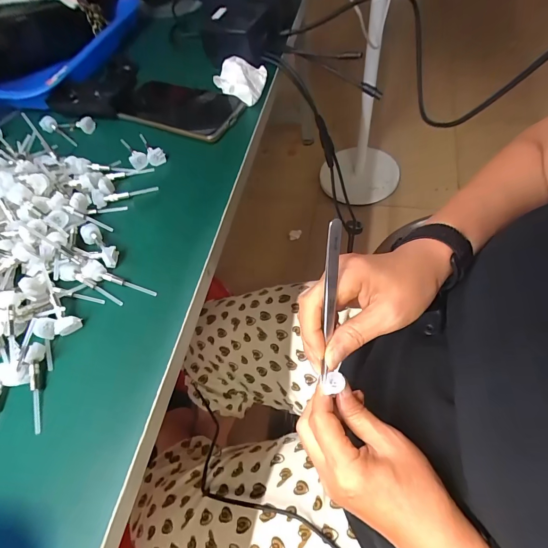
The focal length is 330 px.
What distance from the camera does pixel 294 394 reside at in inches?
18.59

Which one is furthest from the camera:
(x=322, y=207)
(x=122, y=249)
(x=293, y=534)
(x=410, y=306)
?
(x=322, y=207)

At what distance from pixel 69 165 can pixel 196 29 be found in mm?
246

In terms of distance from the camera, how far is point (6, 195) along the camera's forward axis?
32.4 cm

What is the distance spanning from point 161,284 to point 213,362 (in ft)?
0.969

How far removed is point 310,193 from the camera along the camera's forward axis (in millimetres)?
1233

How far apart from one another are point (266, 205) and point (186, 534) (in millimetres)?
959

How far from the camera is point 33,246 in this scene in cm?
30.3

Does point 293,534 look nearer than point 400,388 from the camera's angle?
No

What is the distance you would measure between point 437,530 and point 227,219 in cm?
29.0

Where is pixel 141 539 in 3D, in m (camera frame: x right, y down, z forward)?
(-0.171, 0.343, 0.426)

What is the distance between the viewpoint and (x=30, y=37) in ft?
1.601

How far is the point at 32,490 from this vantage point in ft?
0.751

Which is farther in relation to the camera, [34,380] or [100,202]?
[100,202]

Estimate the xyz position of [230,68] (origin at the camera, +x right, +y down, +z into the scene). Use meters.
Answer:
(-0.052, -0.247, 0.395)

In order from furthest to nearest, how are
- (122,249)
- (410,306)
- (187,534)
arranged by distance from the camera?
(187,534) > (122,249) > (410,306)

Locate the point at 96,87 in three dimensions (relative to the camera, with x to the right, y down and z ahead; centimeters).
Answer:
(-23.6, -24.7, 43.9)

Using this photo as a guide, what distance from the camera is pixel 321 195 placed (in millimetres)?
1251

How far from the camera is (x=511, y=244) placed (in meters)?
0.260

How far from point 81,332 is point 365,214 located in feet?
3.327

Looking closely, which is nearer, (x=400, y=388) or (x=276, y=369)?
(x=400, y=388)

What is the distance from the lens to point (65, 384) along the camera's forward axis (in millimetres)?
263

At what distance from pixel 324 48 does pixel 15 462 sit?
3.052ft
